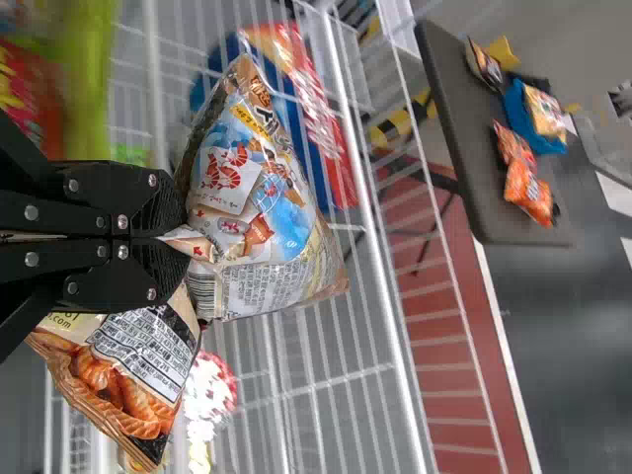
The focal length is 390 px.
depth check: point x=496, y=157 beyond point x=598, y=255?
No.

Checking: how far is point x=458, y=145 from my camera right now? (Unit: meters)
1.12

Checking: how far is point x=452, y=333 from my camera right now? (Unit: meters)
2.12

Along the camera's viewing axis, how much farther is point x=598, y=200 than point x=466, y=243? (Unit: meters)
2.35

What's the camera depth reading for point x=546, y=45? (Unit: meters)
1.57

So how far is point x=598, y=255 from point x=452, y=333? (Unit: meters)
3.09

